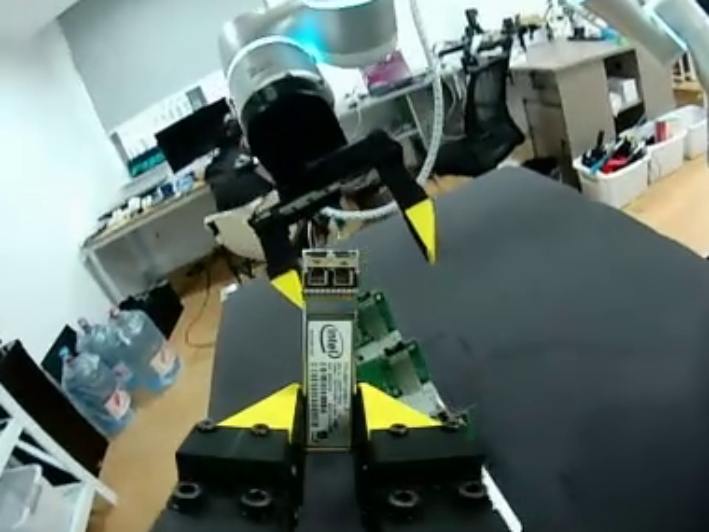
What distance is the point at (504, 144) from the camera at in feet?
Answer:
6.0ft.
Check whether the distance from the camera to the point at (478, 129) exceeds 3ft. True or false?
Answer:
True.
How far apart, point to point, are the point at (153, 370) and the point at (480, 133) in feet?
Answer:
6.8ft.
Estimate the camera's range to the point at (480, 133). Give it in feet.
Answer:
5.9ft.
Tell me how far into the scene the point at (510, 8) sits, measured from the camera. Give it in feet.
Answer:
8.4ft.
